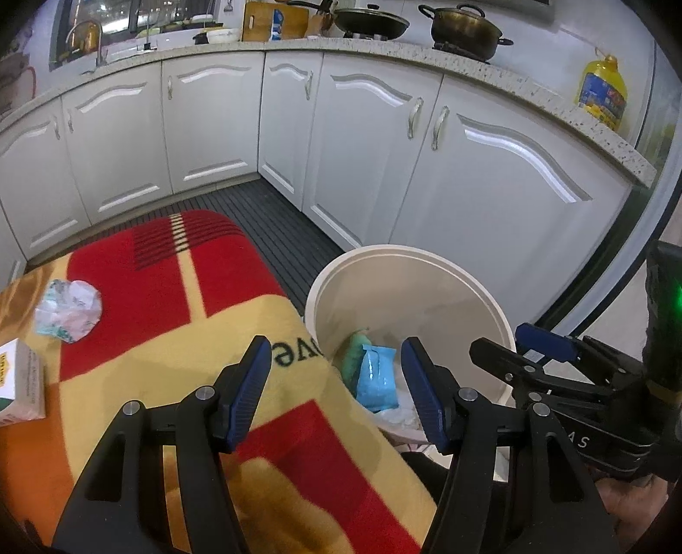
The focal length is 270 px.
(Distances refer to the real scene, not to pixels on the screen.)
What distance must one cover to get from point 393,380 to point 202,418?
390 mm

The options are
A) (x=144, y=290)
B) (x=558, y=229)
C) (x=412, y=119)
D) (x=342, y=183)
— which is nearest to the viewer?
(x=144, y=290)

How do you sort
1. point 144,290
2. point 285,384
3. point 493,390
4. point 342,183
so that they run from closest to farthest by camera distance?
point 285,384
point 144,290
point 493,390
point 342,183

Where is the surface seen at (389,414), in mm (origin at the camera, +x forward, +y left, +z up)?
(390, -80, -225)

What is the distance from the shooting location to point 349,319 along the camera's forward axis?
42.7 centimetres

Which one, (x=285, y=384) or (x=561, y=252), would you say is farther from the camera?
(x=561, y=252)

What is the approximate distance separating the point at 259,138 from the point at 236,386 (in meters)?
1.346

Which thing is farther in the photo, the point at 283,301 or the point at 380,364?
the point at 380,364

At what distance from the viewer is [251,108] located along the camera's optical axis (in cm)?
100.7

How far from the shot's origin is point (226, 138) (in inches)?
41.07

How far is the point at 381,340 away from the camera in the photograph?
485 millimetres

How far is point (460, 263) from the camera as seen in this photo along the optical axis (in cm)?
58.8

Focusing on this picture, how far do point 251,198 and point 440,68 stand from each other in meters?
1.006

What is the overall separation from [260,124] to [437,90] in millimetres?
942

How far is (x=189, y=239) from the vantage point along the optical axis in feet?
0.696

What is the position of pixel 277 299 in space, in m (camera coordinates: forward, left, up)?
(0.191, 0.046, -0.016)

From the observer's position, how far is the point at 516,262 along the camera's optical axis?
18.47 inches

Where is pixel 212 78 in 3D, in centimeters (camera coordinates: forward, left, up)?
(78.8, 53.1, 83.8)

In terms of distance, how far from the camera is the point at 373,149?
66.3 centimetres

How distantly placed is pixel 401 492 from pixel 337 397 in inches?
2.82

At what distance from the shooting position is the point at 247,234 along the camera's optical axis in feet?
3.287

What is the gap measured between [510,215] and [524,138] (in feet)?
0.528

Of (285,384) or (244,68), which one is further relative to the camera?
(244,68)
